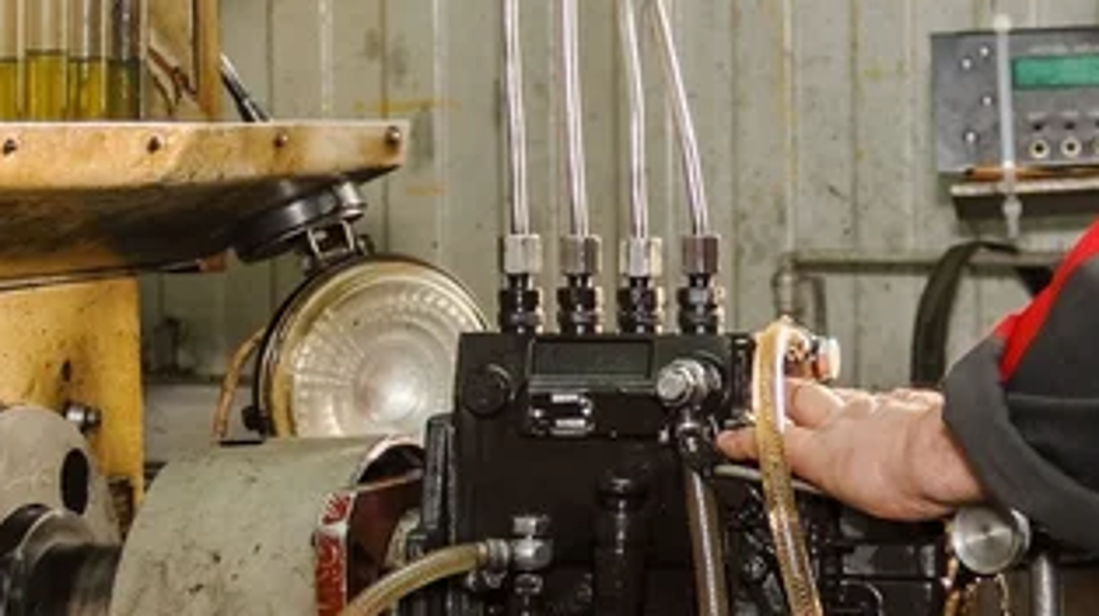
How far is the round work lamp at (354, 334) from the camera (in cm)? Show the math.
Endpoints: (267, 329), (483, 329)
Actual size: about 19.1 cm
Size in pixels = 483 - 267 = 216 px
Focal length: about 2490 px
Depth = focal length * actual size / size in pixels = 2490 * 19.1 / 216 = 220.2 cm
